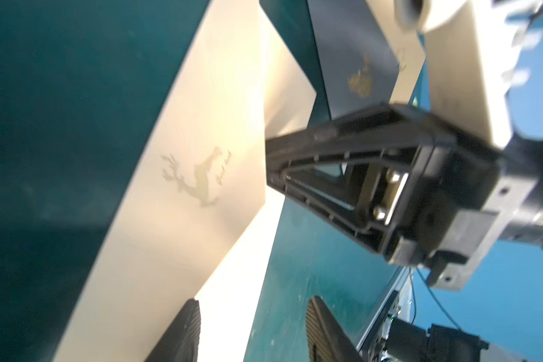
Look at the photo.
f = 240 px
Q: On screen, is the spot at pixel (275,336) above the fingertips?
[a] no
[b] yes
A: a
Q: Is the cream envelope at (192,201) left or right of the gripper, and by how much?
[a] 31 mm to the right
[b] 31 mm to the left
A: b
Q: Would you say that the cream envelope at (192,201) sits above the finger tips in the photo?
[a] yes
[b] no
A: a
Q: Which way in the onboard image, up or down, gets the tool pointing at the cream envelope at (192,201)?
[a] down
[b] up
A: b
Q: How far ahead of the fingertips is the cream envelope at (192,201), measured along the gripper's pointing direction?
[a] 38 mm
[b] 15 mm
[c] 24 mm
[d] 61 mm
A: a
